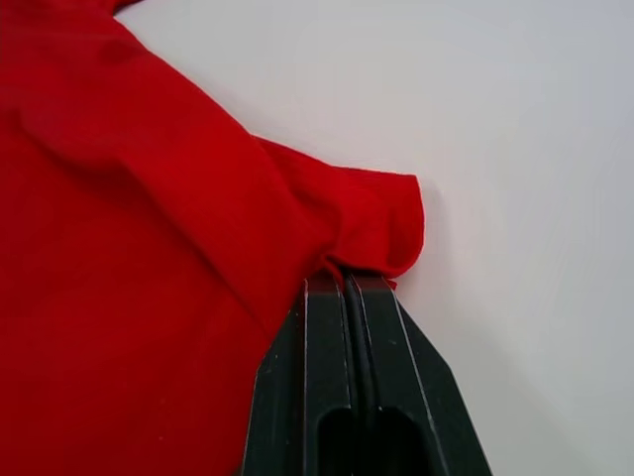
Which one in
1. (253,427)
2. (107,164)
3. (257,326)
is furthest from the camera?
(107,164)

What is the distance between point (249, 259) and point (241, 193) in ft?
0.069

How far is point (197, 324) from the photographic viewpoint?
4.08 inches

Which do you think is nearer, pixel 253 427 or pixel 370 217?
pixel 253 427

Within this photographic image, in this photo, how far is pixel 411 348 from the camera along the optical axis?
0.064m

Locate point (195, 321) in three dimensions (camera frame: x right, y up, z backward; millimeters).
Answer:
(-33, -23, -104)

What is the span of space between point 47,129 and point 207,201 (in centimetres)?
10.8

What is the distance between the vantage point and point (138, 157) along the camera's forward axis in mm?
130

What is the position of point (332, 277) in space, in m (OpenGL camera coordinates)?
(0.003, -0.009, -0.083)

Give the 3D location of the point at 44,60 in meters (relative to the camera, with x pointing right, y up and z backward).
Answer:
(-0.144, 0.091, -0.202)

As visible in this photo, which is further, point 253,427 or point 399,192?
point 399,192

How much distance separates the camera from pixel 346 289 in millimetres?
78

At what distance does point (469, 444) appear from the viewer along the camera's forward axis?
0.052 meters

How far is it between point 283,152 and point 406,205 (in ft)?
0.144

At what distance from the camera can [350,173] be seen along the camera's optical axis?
119mm

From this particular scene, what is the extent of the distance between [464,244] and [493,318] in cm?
2.4

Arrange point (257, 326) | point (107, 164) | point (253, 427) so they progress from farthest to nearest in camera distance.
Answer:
point (107, 164)
point (257, 326)
point (253, 427)

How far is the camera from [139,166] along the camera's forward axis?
0.125 metres

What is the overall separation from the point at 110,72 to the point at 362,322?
0.182 m

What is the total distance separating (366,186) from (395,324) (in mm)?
55

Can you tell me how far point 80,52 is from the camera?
19.9cm

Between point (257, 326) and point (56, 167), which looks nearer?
point (257, 326)

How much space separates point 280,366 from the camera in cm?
6.2
